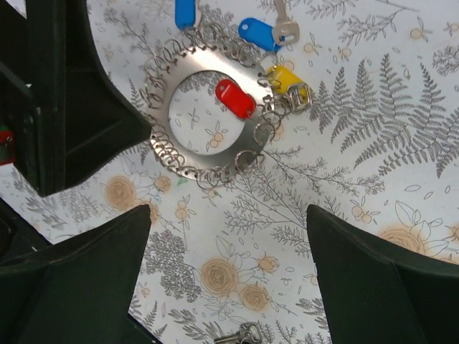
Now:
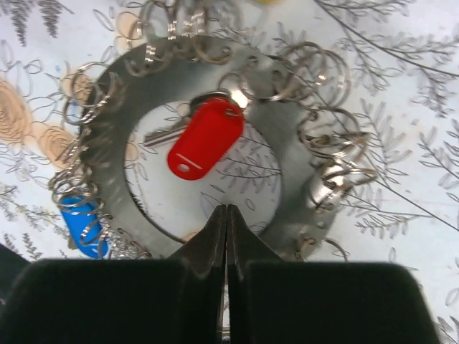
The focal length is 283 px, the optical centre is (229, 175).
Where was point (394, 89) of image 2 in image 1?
[299, 183]
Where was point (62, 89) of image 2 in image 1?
[155, 183]
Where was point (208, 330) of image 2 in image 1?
on the gripper
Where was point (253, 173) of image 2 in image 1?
[242, 223]
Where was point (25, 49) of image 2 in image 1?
[142, 166]
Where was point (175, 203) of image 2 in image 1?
[202, 242]
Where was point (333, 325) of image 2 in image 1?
on the gripper
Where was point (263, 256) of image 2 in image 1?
on the gripper
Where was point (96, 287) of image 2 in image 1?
on the gripper
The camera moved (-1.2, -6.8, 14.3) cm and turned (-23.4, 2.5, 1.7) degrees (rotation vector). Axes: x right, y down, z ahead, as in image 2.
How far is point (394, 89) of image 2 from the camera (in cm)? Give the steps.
Same point in image 1: (299, 183)
Lens distortion: small
Corrected for the turn = (299, 183) rotated by (23.4, -2.5, -1.7) degrees = (289, 60)
Disparity in x = 289 - 394 = -105 px
Pixels from centre = 289 - 229 = 60 px
Depth = (focal length * move right - pixels from centre * move ahead) / disparity = (283 * (-1.2) - 60 * 14.3) / (-105) = (-339.6 - 858) / (-105) = -1197.6 / (-105) = 11.4 cm
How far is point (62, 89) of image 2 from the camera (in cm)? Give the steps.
Same point in image 1: (155, 183)
Lens distortion: small
Corrected for the turn = (155, 183) rotated by (23.4, -2.5, -1.7) degrees = (134, 64)
Disparity in x = 134 - 62 = 72 px
Pixels from centre = 134 - 229 = -95 px
Depth = (focal length * move right - pixels from centre * move ahead) / disparity = (283 * (-1.2) - (-95) * 14.3) / 72 = (-339.6 - (-1358.5)) / 72 = 1018.9 / 72 = 14.2 cm
